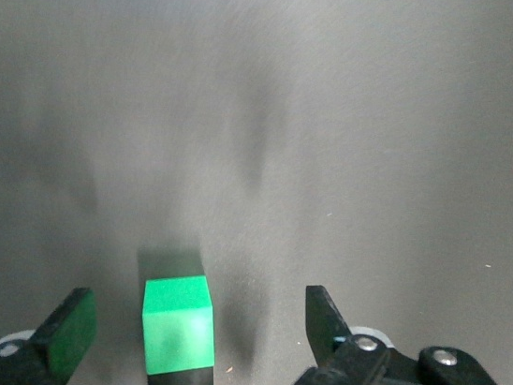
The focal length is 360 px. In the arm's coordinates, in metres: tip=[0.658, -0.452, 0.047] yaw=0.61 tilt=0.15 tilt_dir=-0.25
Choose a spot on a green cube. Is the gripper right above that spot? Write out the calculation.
Green cube: at (178, 305)
Where the gripper would land: (197, 261)
Error right in the image: about -0.011 m
Error up in the image: about -0.007 m
Image right, in the arm's axes = (cos(yaw), sin(yaw)) = (cos(0.61), sin(0.61)) = (0.820, 0.573)
Image up, in the arm's axes = (-sin(yaw), cos(yaw)) = (-0.573, 0.820)
Move = error right * image right + error up * image up = -0.011 * (0.820, 0.573) + (-0.007) * (-0.573, 0.820) = (-0.005, -0.012) m
Target = tip + move = (0.658, -0.452) + (-0.005, -0.012) = (0.653, -0.464) m
Length of the move = sqrt((-0.005)^2 + (-0.012)^2) = 0.013 m
Lined up (within 0.02 m)? 0.013 < 0.02, so yes
